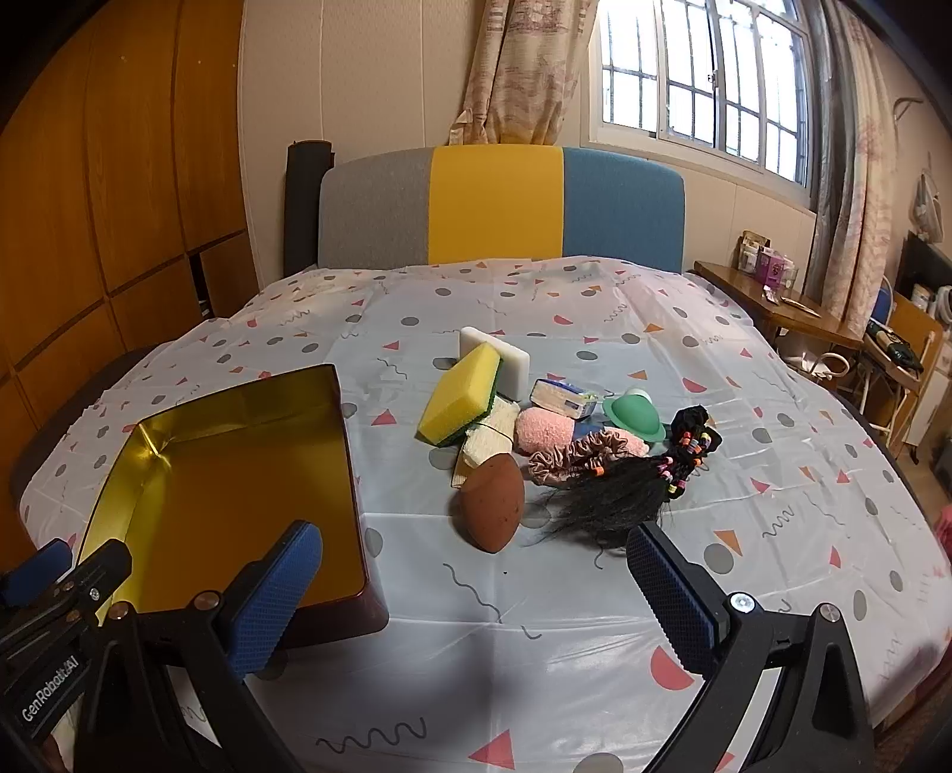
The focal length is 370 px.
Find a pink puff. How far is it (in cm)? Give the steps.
Position in the image: (540, 430)
Edge pixels: (516, 434), (572, 419)
Size in pixels = √((572 - 516)² + (434 - 419)²) = 58 px
Actual size ≈ 5.4 cm
Distance = focal length · actual size / size in pixels = 370 · 5.4 / 58 = 34.4 cm
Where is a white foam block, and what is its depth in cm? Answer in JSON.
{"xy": [513, 377], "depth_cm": 39.4}
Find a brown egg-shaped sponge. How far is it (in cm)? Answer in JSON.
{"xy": [494, 492], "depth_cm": 25.0}
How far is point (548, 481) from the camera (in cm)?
30.6
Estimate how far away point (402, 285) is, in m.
0.709
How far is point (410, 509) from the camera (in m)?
0.289
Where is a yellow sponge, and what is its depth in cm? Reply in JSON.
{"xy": [461, 398], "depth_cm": 31.9}
